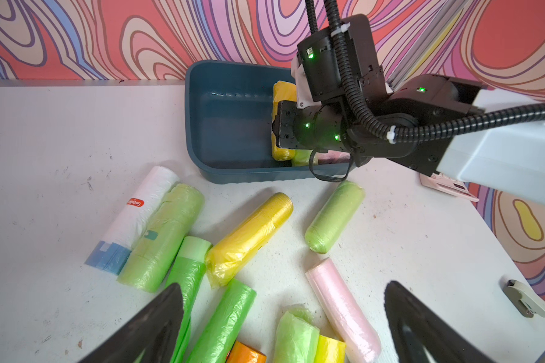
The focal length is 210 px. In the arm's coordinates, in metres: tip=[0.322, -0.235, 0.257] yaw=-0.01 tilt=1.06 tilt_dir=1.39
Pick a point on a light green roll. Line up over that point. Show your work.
Light green roll: pixel (143, 273)
Going straight down, the gripper lands at: (235, 309)
Error right in the picture ≈ -0.113 m
Error up in the picture ≈ 0.034 m
Picture right, in the arm's axes = (cos(yaw), sin(yaw)) = (cos(-0.01), sin(-0.01)) = (1.000, -0.010)
Picture up, in the arm's axes = (-sin(yaw), cos(yaw)) = (0.010, 1.000)
Move = error right × picture right + error up × picture up = -0.113 × (1.000, -0.010) + 0.034 × (0.010, 1.000) = (-0.113, 0.035) m
Target = tip + move = (0.322, -0.235) + (-0.113, 0.035) = (0.209, -0.200) m
Distance to move = √((-0.113)² + 0.035²) = 0.118 m
Lined up before the move (within 0.02 m)? 0.118 ≥ 0.02, so no
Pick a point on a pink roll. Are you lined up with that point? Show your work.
Pink roll: pixel (348, 320)
Going straight down, the gripper lands at: (235, 309)
Error right in the picture ≈ 0.156 m
Error up in the picture ≈ -0.012 m
Picture right, in the arm's axes = (cos(yaw), sin(yaw)) = (cos(-0.01), sin(-0.01)) = (1.000, -0.010)
Picture up, in the arm's axes = (-sin(yaw), cos(yaw)) = (0.010, 1.000)
Move = error right × picture right + error up × picture up = 0.156 × (1.000, -0.010) + (-0.012) × (0.010, 1.000) = (0.156, -0.014) m
Target = tip + move = (0.322, -0.235) + (0.156, -0.014) = (0.478, -0.249) m
Distance to move = √(0.156² + (-0.014)²) = 0.157 m
Lined up (within 0.02 m)? 0.157 ≥ 0.02, so no
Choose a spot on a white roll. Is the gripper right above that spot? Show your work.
White roll: pixel (108, 256)
Going straight down, the gripper lands at: (235, 309)
Error right in the picture ≈ -0.157 m
Error up in the picture ≈ 0.050 m
Picture right, in the arm's axes = (cos(yaw), sin(yaw)) = (cos(-0.01), sin(-0.01)) = (1.000, -0.010)
Picture up, in the arm's axes = (-sin(yaw), cos(yaw)) = (0.010, 1.000)
Move = error right × picture right + error up × picture up = -0.157 × (1.000, -0.010) + 0.050 × (0.010, 1.000) = (-0.157, 0.052) m
Target = tip + move = (0.322, -0.235) + (-0.157, 0.052) = (0.165, -0.183) m
Distance to move = √((-0.157)² + 0.052²) = 0.165 m
Lined up (within 0.02 m)? 0.165 ≥ 0.02, so no
